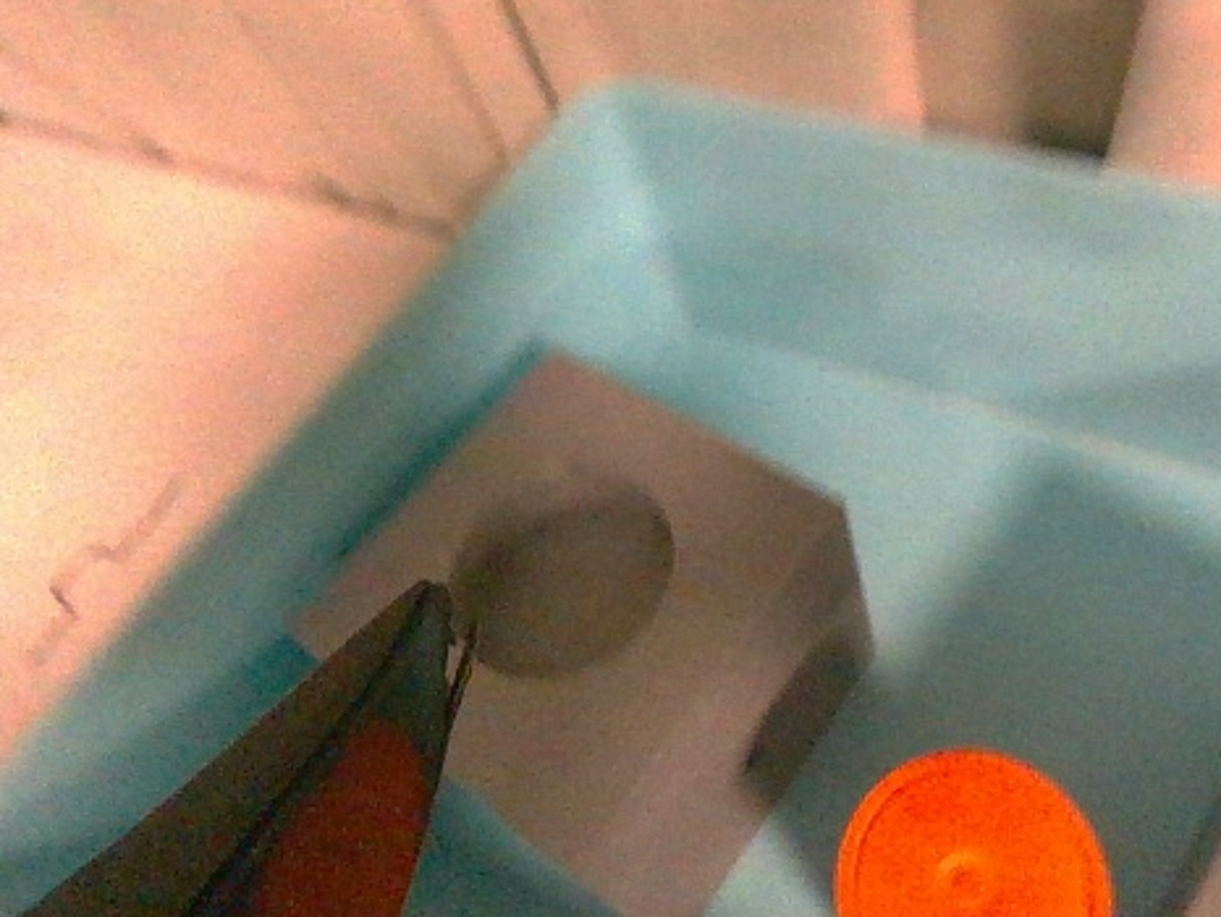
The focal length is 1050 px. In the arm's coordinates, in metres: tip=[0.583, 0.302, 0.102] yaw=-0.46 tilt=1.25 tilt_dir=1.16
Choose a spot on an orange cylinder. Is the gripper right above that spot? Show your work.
Orange cylinder: at (978, 871)
Where the gripper would land: (878, 879)
Offset right in the picture ≈ 0.017 m
Offset up in the picture ≈ 0.000 m
Picture right, in the arm's axes = (cos(yaw), sin(yaw)) = (cos(-0.46), sin(-0.46)) = (0.896, -0.444)
Picture up, in the arm's axes = (-sin(yaw), cos(yaw)) = (0.444, 0.896)
Move = offset right × picture right + offset up × picture up = 0.017 × (0.896, -0.444) + 0.000 × (0.444, 0.896) = (0.015, -0.008) m
Goal = tip + move = (0.583, 0.302) + (0.015, -0.008) = (0.598, 0.294) m
Length of the move = √(0.015² + (-0.008)²) = 0.017 m
Lined up (within 0.02 m)? 0.017 < 0.02, so yes
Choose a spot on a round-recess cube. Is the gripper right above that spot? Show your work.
Round-recess cube: at (585, 632)
Where the gripper would land: (878, 879)
Offset right in the picture ≈ -0.056 m
Offset up in the picture ≈ 0.048 m
Picture right, in the arm's axes = (cos(yaw), sin(yaw)) = (cos(-0.46), sin(-0.46)) = (0.896, -0.444)
Picture up, in the arm's axes = (-sin(yaw), cos(yaw)) = (0.444, 0.896)
Move = offset right × picture right + offset up × picture up = -0.056 × (0.896, -0.444) + 0.048 × (0.444, 0.896) = (-0.029, 0.068) m
Goal = tip + move = (0.583, 0.302) + (-0.029, 0.068) = (0.554, 0.370) m
Length of the move = √((-0.029)² + 0.068²) = 0.074 m
Lined up (within 0.02 m)? 0.074 ≥ 0.02, so no
